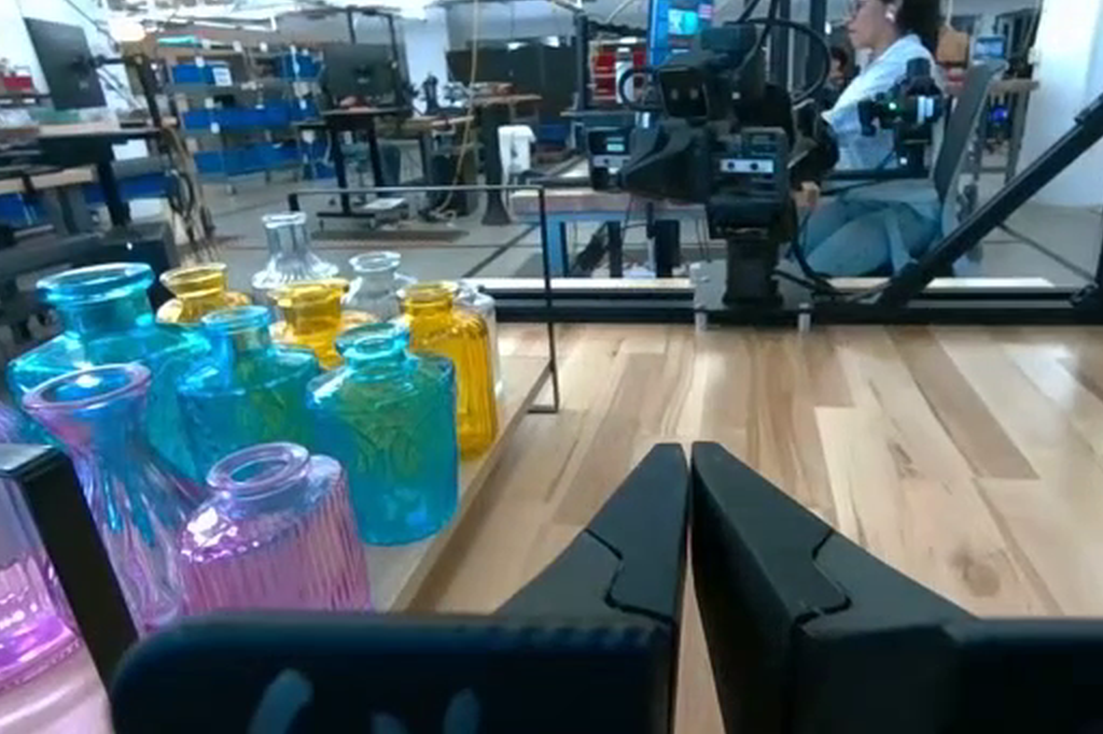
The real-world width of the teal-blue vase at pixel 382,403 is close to 2.5 inches.
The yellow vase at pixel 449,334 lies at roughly 15.4 inches from the camera.
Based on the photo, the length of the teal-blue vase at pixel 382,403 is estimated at 4.1 inches.
